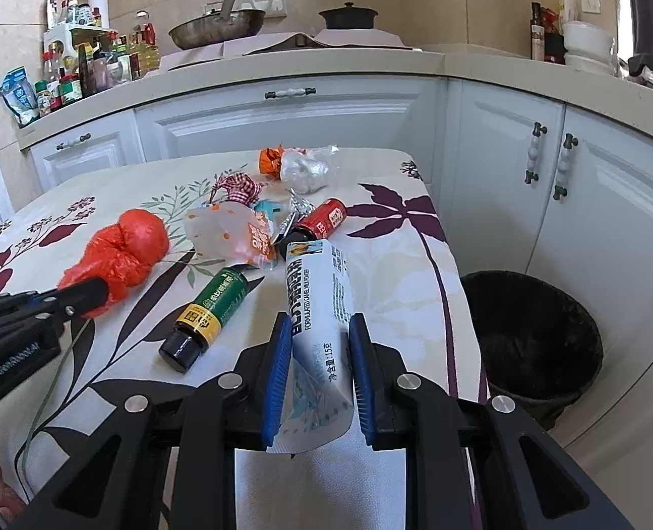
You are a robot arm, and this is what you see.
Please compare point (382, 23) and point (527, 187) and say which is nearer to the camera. That would be point (527, 187).
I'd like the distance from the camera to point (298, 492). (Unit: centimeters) 10.0 centimeters.
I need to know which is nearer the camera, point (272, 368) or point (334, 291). Point (272, 368) is nearer the lens.
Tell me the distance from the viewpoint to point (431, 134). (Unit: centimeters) Roughly 75.9 centimeters from the viewpoint.
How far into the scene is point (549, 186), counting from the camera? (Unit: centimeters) I'd estimate 44.2 centimeters.
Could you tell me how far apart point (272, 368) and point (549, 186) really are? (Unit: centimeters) The distance is about 57.4 centimeters.
